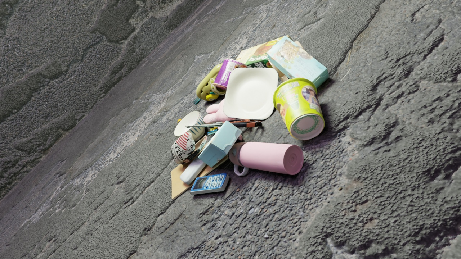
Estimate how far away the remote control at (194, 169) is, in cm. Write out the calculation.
Edge pixels: (201, 160), (183, 182)
True span parallel to the image plane ≈ 8.4 cm
Span in the image = √((201 - 183)² + (182 - 160)²) = 28 px
Focal length ≈ 330 px
Depth = focal length · true span / span in the image = 330 · 8.4 / 28 = 99.0 cm
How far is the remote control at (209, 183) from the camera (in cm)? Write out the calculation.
Edge pixels: (192, 186), (228, 181)
True span parallel to the image plane ≈ 9.8 cm
Span in the image = √((228 - 192)² + (186 - 181)²) = 36 px
Depth = focal length · true span / span in the image = 330 · 9.8 / 36 = 89.8 cm
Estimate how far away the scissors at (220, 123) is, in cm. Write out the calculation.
Edge pixels: (185, 125), (261, 125)
True span parallel to the image plane ≈ 20.9 cm
Span in the image = 261 - 185 = 76 px
Depth = focal length · true span / span in the image = 330 · 20.9 / 76 = 90.7 cm
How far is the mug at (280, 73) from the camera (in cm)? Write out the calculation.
Edge pixels: (272, 68), (302, 47)
True span parallel to the image plane ≈ 10.9 cm
Span in the image = √((302 - 272)² + (68 - 47)²) = 37 px
Depth = focal length · true span / span in the image = 330 · 10.9 / 37 = 97.2 cm
